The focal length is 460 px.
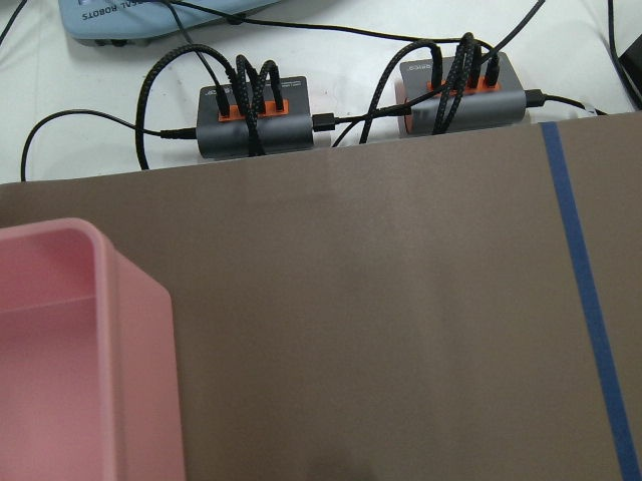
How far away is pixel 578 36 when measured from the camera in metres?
0.44

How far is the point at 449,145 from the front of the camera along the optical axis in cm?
29.2

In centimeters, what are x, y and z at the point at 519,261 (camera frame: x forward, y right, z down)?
(27.3, 11.6, 1.3)

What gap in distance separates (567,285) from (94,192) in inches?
11.37

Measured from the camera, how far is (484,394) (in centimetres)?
25.5

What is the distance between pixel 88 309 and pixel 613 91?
18.34 inches

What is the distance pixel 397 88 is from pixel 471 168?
0.537ft

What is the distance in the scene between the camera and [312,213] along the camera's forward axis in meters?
0.28

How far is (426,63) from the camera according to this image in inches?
16.08

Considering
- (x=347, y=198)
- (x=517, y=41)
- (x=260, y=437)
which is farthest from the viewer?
(x=517, y=41)

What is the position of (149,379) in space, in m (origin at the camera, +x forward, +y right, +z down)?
(0.204, -0.076, 0.062)

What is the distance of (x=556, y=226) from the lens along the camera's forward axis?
0.28 metres

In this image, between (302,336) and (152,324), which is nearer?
(152,324)

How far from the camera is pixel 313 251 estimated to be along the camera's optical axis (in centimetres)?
27.6

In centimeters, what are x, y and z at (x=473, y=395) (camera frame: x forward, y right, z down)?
(25.4, 8.3, 8.6)

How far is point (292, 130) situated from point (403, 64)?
121mm

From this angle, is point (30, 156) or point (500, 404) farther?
point (30, 156)

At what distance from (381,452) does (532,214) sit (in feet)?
0.54

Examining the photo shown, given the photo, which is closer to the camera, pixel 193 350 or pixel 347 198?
pixel 193 350

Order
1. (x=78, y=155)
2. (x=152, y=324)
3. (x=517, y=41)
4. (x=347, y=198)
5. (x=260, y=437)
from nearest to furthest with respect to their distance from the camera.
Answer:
(x=152, y=324)
(x=260, y=437)
(x=347, y=198)
(x=78, y=155)
(x=517, y=41)

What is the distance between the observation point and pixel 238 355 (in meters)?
0.26

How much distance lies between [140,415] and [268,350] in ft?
0.29

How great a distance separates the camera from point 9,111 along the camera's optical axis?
427 millimetres
